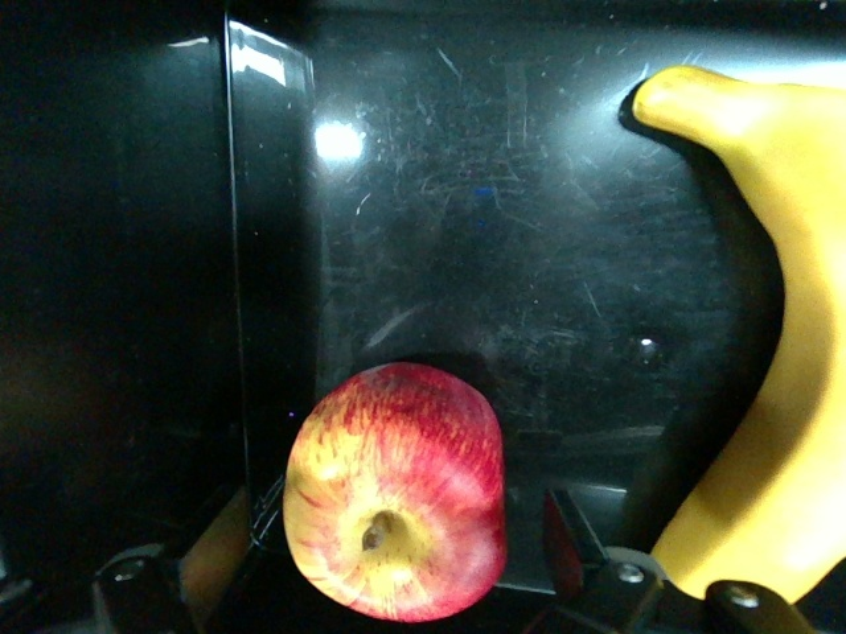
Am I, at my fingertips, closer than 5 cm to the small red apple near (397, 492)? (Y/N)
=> Y
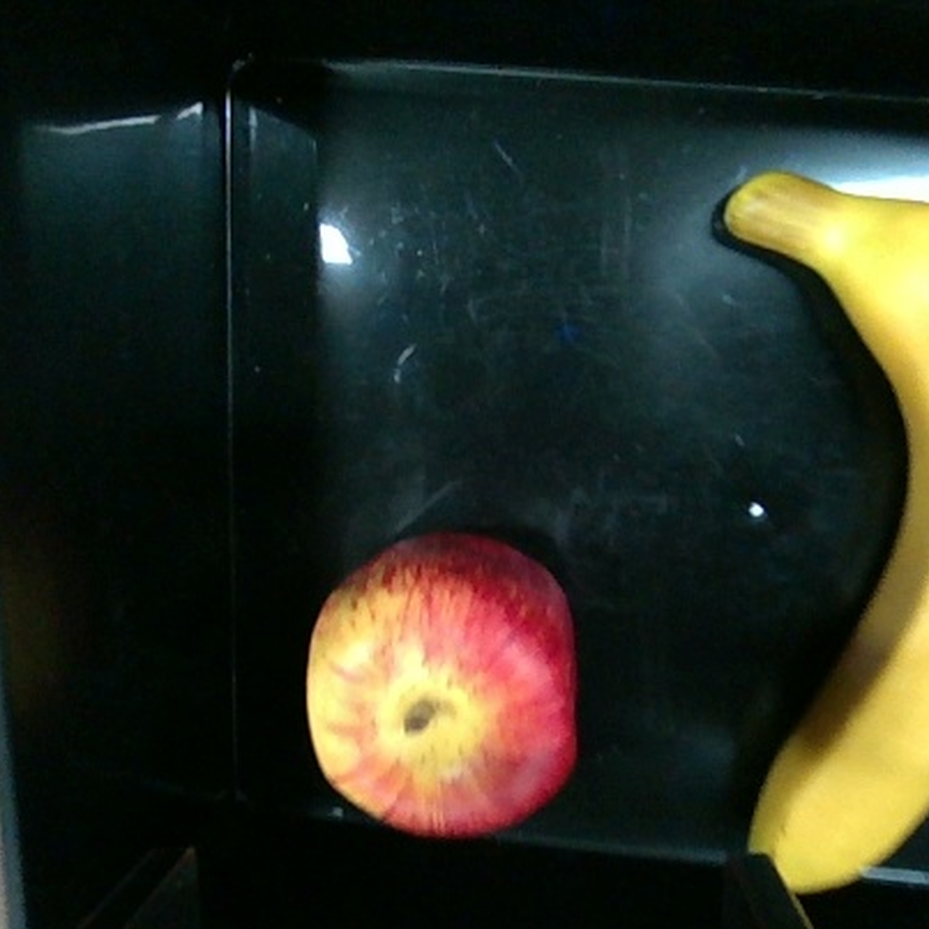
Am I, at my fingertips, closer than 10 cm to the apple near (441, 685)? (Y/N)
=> Y
